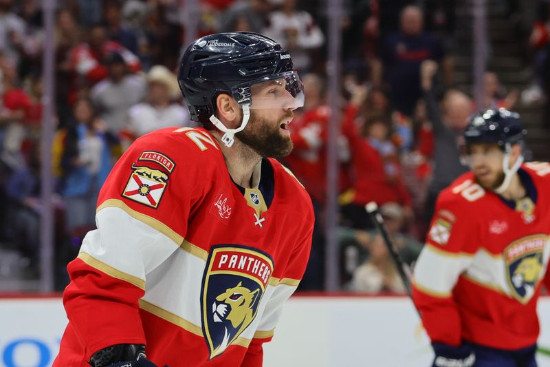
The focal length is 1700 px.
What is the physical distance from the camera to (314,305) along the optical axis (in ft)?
25.7

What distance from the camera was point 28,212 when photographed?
964cm

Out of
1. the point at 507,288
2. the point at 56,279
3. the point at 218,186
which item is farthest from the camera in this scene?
the point at 56,279

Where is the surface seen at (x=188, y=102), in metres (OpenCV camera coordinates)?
(-0.19, -0.18, 3.77)

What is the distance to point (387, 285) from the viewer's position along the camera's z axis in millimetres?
9281

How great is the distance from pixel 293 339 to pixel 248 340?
3.74 m

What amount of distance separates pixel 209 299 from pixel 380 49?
7.02m

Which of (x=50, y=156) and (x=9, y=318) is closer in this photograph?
(x=9, y=318)

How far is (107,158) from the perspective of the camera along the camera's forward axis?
9.76 m

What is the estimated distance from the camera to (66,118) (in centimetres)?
982

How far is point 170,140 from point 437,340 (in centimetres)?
318

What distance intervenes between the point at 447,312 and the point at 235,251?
282cm

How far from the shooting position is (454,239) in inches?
245

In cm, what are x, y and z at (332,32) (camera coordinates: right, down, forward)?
(35, -91, 1020)

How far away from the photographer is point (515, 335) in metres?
6.31

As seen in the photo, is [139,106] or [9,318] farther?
[139,106]

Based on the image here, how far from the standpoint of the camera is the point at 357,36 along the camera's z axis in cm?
1024

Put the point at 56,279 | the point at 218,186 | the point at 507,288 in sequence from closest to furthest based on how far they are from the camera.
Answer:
the point at 218,186, the point at 507,288, the point at 56,279

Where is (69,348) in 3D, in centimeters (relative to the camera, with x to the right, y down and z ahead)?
(-42, 33, 343)

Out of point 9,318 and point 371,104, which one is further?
point 371,104

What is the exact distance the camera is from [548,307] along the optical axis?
798 centimetres

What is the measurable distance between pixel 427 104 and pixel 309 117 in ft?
2.62

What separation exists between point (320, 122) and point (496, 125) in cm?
349
